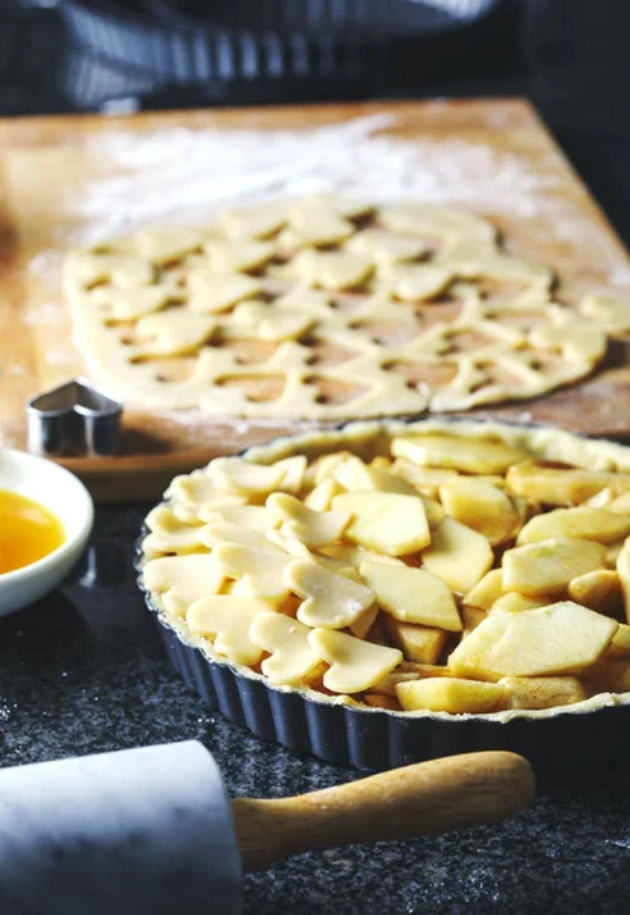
Any idea how wide the metal cookie cutter near x=73, y=421 is? -> Best guess: 1.6 in.
The sliced apple near x=534, y=642: how wide? -> It's about 0.9 in across.
The sliced apple near x=534, y=642, length end to end? -> I'd put the sliced apple near x=534, y=642 at 2.4 in.
Longest side of the wooden rolling pin handle near x=385, y=807 — how long? -> That's around 3.9 in.
Please compute the straight-line distance between the sliced apple near x=534, y=642 and the metal cookie cutter near x=73, y=421. -> Straight line: 10.6 in.
